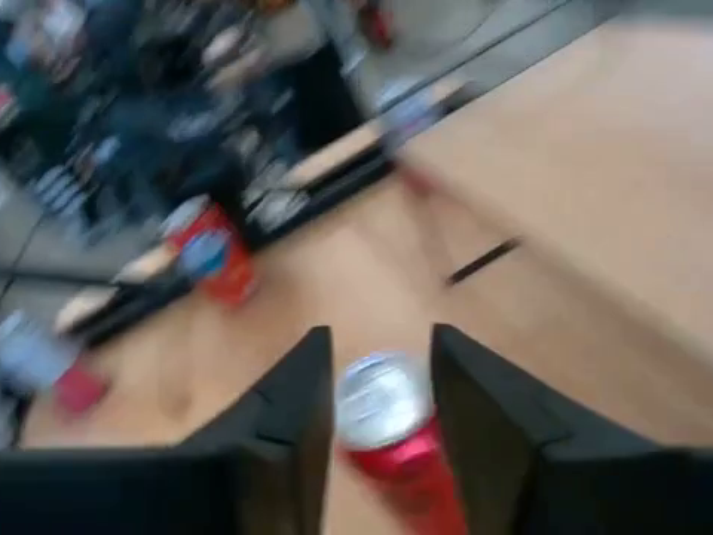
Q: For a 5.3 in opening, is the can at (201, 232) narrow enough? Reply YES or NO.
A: YES.
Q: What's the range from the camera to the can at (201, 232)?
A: 20.3 in.
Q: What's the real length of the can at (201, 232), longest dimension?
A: 5.0 in.
